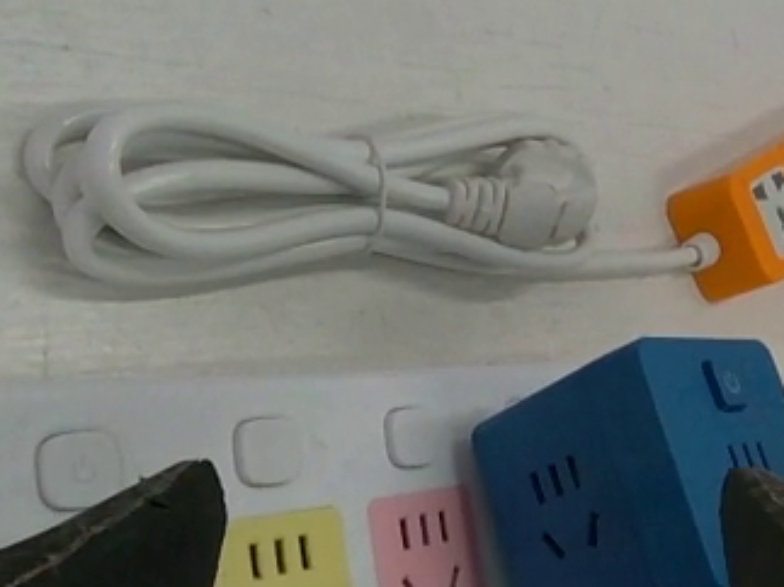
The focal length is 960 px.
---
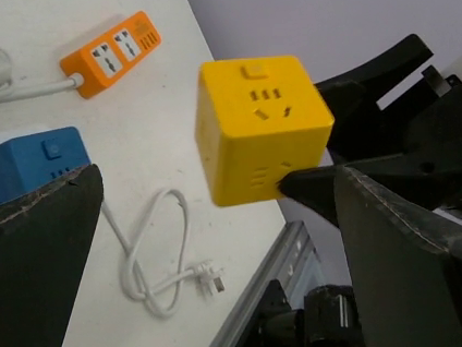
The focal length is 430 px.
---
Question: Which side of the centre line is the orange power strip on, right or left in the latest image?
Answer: left

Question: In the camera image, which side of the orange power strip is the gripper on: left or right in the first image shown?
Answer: left

